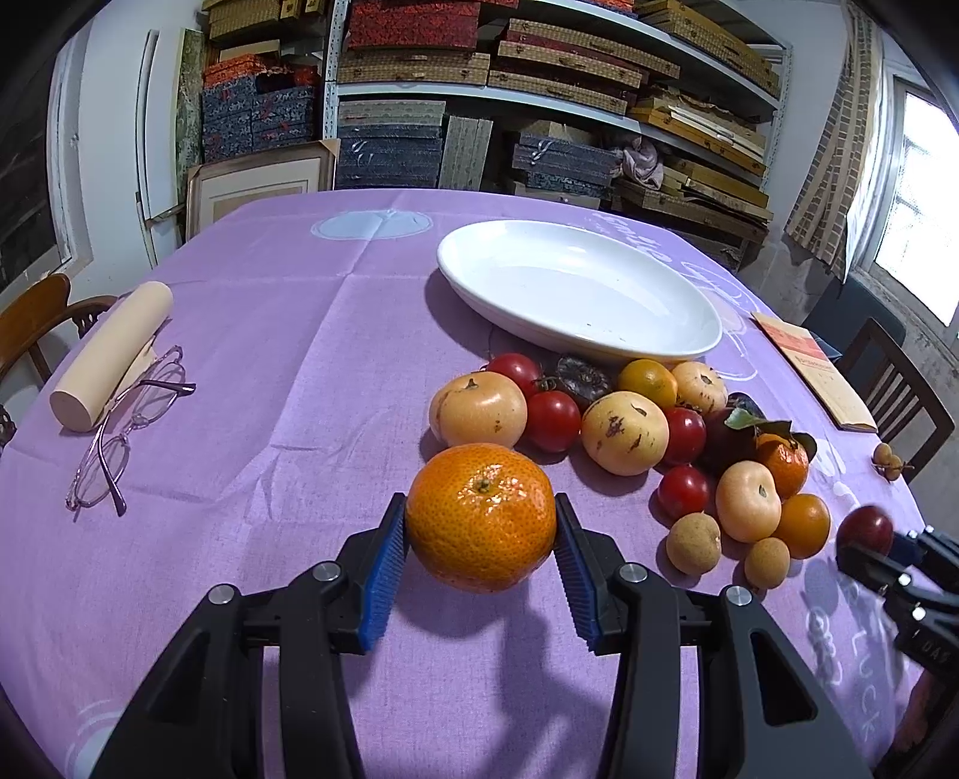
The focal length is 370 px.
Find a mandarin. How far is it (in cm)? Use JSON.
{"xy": [480, 516], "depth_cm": 9.4}
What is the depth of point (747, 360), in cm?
30.7
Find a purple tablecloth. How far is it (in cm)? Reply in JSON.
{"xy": [299, 335], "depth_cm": 23.6}
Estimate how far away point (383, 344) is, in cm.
23.9
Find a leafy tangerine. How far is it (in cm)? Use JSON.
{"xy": [781, 461], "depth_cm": 15.9}
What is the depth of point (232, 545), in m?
0.126
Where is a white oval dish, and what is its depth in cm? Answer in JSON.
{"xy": [578, 287], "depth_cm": 33.0}
